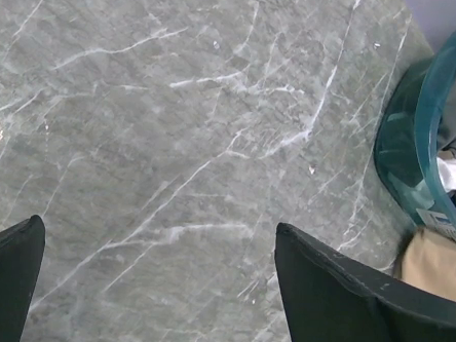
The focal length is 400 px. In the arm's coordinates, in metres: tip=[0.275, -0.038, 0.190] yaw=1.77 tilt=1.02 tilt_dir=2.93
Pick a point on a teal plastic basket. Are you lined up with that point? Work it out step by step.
Teal plastic basket: at (407, 136)
Where the gripper would land, going straight down: (38, 207)
Offset right in the image ≈ 0.399 m
Offset up in the image ≈ 0.080 m
Image right, in the arm's axes = (cos(yaw), sin(yaw)) = (cos(1.77), sin(1.77)) = (-0.198, 0.980)
Image up, in the arm's axes = (-sin(yaw), cos(yaw)) = (-0.980, -0.198)
Move = offset right * image right + offset up * image up = 0.399 * (-0.198, 0.980) + 0.080 * (-0.980, -0.198) = (-0.157, 0.375) m
New position = tip + move = (0.275, -0.038) + (-0.157, 0.375) = (0.118, 0.337) m
Distance to move = sqrt((-0.157)^2 + 0.375^2) = 0.407 m
Lined up (within 0.02 m)? 0.407 >= 0.02, so no
